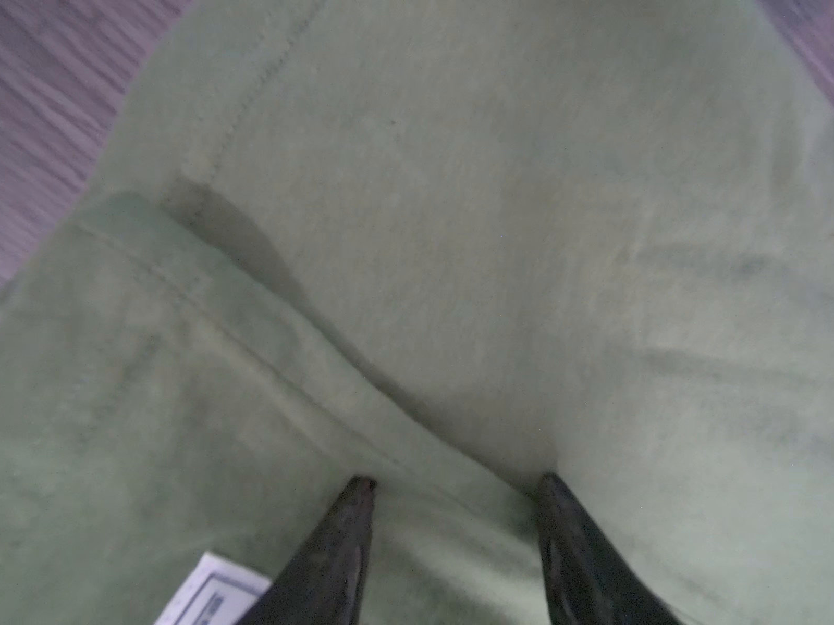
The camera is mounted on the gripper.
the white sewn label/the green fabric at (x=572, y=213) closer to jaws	The white sewn label.
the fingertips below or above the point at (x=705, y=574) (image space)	Above.
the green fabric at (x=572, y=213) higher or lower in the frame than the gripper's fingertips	Higher.
